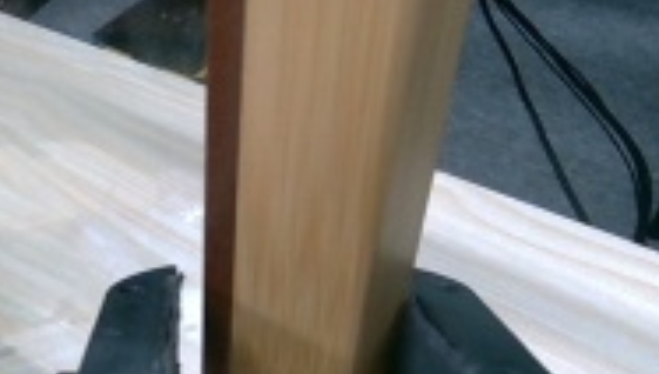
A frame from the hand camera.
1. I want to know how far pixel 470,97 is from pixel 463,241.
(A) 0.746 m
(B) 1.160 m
(B)
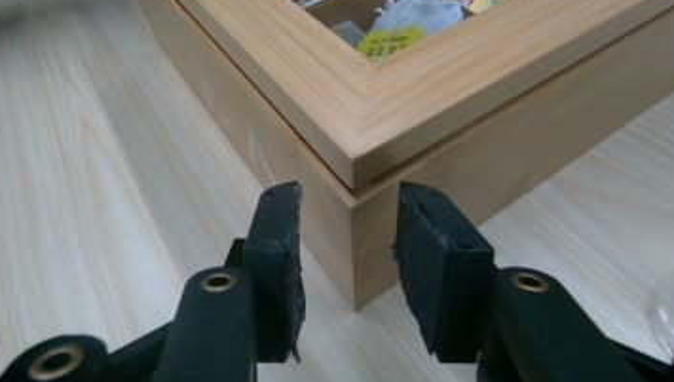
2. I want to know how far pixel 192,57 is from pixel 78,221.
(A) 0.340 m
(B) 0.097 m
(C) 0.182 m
(B)
